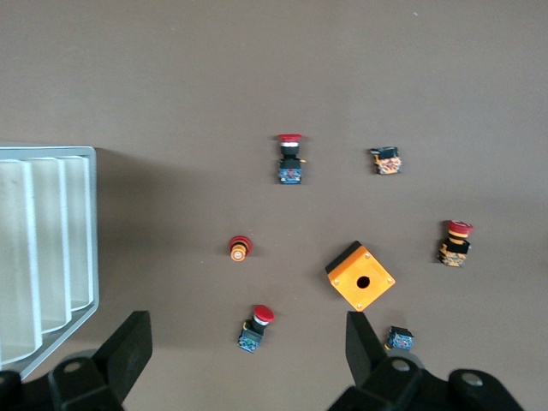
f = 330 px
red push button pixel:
254,327
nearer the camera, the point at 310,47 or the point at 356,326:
The point at 356,326.
